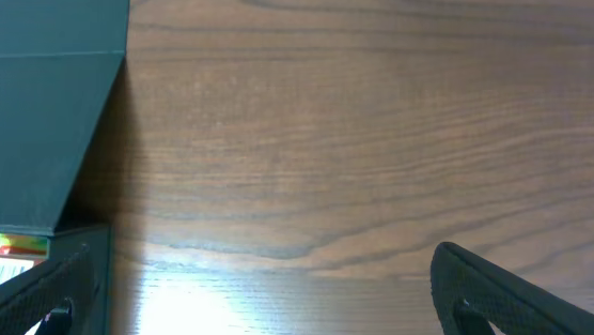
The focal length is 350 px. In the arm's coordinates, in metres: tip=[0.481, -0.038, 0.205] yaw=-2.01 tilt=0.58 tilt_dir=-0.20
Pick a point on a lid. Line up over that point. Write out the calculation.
Lid: pixel (10, 108)
Spot straight below the gripper: (294, 216)
Error right in the image ≈ -0.266 m
Error up in the image ≈ 0.095 m
Image right, in the arm's axes = (cos(yaw), sin(yaw)) = (cos(-2.01), sin(-2.01)) = (-0.425, -0.905)
Image up, in the arm's axes = (-sin(yaw), cos(yaw)) = (0.905, -0.425)
Move = error right × image right + error up × image up = -0.266 × (-0.425, -0.905) + 0.095 × (0.905, -0.425) = (0.199, 0.200) m
Goal = tip + move = (0.481, -0.038) + (0.199, 0.200) = (0.680, 0.162) m
Distance to move = √(0.199² + 0.200²) = 0.282 m
Lined up already (within 0.02 m)? 0.282 ≥ 0.02, so no
